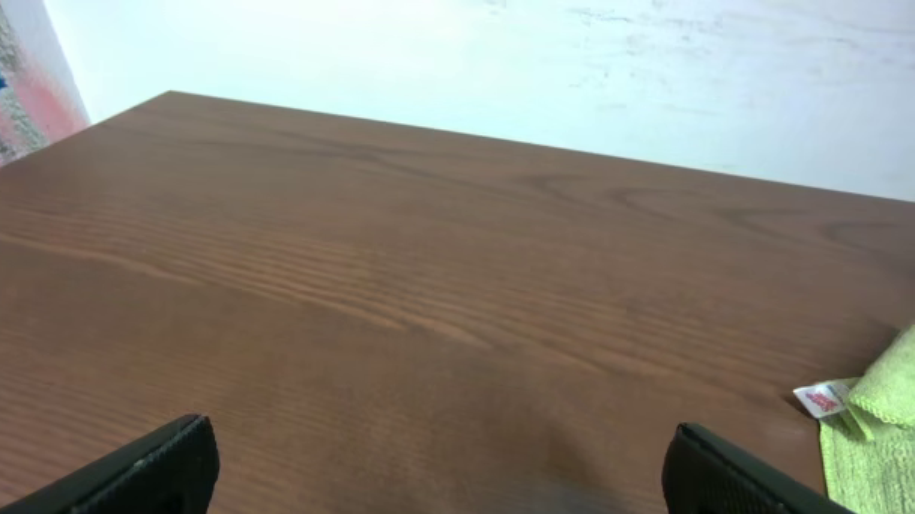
- Is the green cloth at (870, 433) positioned less than 430mm from the arm's fingertips?
- Yes
